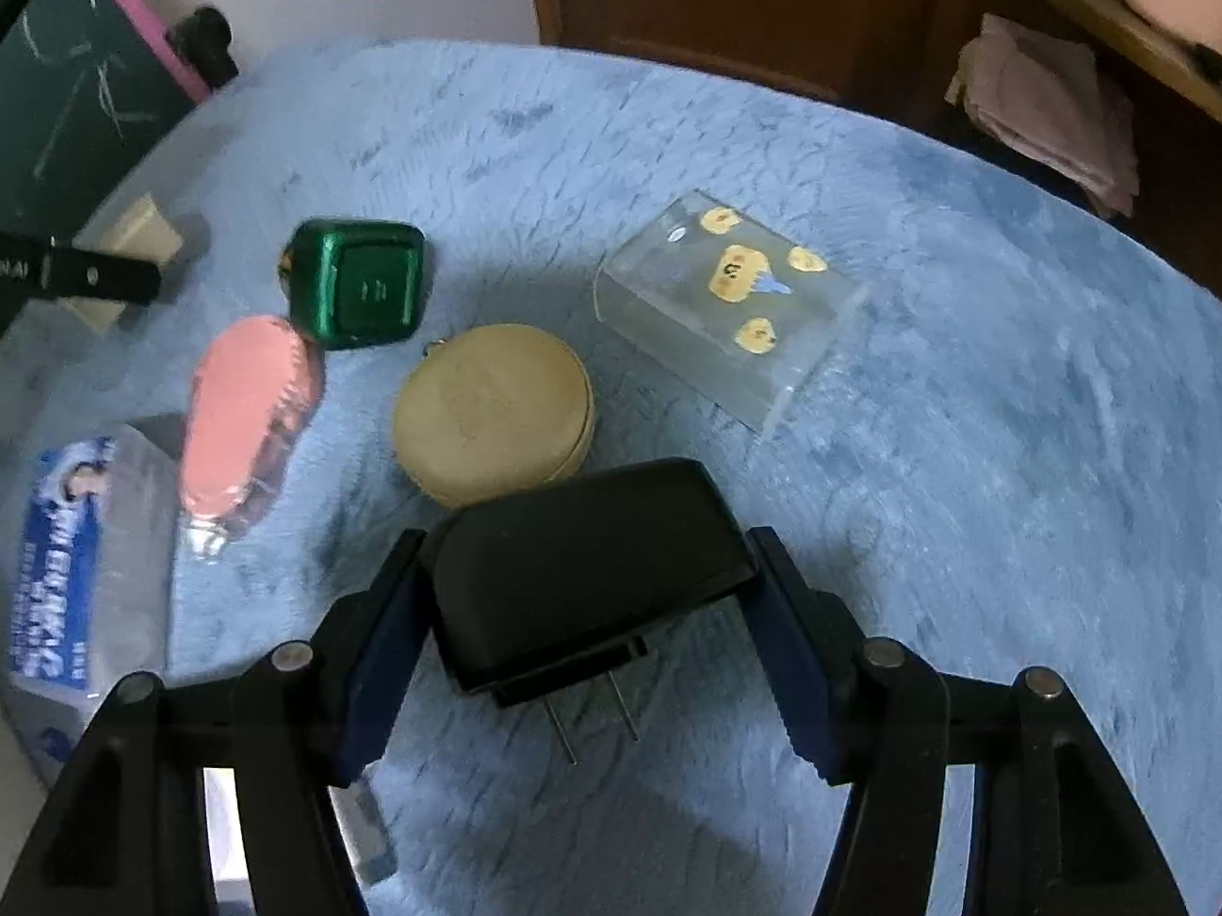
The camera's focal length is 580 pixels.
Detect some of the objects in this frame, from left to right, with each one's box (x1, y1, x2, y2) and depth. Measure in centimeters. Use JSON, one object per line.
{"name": "pink correction tape", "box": [180, 316, 322, 558], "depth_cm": 15.8}
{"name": "round beige case", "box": [393, 324, 595, 507], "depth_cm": 14.4}
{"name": "clear plastic box", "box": [594, 191, 864, 435], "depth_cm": 13.7}

